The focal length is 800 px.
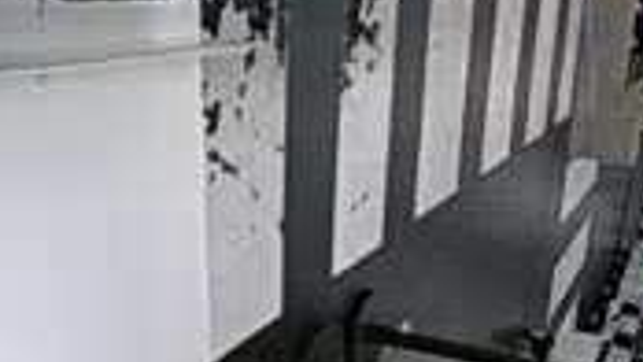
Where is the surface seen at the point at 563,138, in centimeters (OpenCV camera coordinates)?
(191.5, -34.3, 613.6)

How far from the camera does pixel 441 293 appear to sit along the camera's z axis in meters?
3.863

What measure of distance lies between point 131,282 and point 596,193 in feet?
28.548

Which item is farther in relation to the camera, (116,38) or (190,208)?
(190,208)

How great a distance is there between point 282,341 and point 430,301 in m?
1.418

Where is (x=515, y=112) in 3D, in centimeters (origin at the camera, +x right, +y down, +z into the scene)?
(113.4, -40.0, 457.3)

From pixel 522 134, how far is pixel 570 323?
4519 mm

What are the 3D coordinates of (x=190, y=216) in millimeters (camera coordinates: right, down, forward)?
(-90, 26, 606)

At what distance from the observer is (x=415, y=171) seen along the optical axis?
325.6cm

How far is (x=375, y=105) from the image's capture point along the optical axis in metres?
2.771

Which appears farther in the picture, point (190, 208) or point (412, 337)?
point (412, 337)

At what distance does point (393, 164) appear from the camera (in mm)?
3021

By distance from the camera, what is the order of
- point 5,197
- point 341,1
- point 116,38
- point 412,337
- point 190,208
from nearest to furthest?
1. point 5,197
2. point 116,38
3. point 190,208
4. point 341,1
5. point 412,337

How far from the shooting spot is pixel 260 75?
6.903ft

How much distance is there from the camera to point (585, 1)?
5976 millimetres

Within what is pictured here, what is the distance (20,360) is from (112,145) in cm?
13.7

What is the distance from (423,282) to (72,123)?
124.26 inches

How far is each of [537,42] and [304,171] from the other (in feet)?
9.393

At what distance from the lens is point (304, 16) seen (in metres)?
2.259

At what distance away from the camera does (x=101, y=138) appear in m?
0.520

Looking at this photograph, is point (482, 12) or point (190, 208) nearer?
point (190, 208)

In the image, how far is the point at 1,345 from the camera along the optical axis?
0.474 metres

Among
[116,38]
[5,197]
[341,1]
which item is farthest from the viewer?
[341,1]
